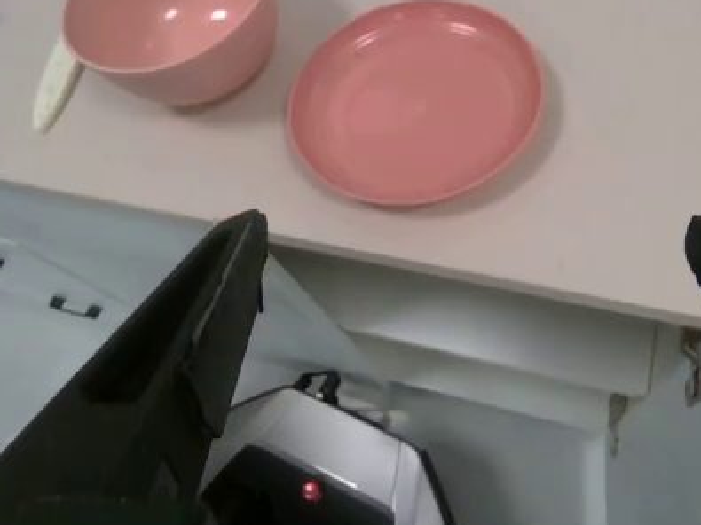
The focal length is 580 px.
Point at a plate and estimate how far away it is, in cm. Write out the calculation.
Location: (414, 100)
Edges: (288, 102), (542, 102)
Size in pixels = 542 − 288 = 254 px
Real size ≈ 18.0 cm
Depth = focal length × real size / size in pixels = 580 × 18.0 / 254 = 41.1 cm
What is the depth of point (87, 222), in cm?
49.3
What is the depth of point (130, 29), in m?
0.446
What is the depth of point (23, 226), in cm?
58.4
